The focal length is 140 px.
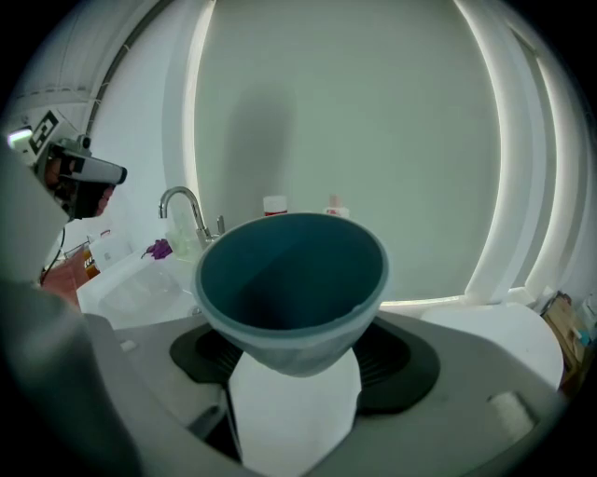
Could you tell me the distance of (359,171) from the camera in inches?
17.84

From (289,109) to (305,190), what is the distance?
1.035ft

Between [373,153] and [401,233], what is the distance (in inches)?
13.01

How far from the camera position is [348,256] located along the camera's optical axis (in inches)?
3.15

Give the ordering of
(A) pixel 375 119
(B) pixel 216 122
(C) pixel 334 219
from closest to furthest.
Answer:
(C) pixel 334 219 → (A) pixel 375 119 → (B) pixel 216 122

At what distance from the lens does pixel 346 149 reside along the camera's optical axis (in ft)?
1.420

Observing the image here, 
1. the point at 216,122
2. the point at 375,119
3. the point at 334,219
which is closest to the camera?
the point at 334,219

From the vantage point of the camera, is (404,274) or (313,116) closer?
(313,116)

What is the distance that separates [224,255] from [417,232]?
26.37 inches

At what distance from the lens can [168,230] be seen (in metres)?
0.548

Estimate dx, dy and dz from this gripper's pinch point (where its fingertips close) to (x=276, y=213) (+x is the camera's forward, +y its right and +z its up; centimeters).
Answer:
(22.9, -4.8, 11.2)

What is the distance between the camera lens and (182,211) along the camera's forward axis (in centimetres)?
55.5

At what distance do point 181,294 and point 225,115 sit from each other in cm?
77.7

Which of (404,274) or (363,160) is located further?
(404,274)

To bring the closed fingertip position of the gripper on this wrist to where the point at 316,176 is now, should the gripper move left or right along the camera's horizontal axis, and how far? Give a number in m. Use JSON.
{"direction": "right", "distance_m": 0.071}

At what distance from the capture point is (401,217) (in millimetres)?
479

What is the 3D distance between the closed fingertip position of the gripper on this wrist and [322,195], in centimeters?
47.0

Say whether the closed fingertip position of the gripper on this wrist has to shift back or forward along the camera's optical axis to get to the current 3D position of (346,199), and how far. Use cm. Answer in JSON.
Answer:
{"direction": "forward", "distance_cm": 39.6}

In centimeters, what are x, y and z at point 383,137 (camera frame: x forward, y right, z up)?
(38.6, 29.4, 35.1)

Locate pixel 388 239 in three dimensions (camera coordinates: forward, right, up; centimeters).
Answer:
(52.4, 36.6, -0.8)

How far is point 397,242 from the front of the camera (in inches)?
20.44

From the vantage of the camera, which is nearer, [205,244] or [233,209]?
[205,244]

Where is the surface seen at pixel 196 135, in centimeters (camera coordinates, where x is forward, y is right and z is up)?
(50.1, -49.7, 49.6)

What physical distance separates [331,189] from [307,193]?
92 mm

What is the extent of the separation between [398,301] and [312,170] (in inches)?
29.78

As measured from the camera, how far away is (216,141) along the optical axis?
1.640 ft

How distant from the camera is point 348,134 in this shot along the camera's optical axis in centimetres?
41.1
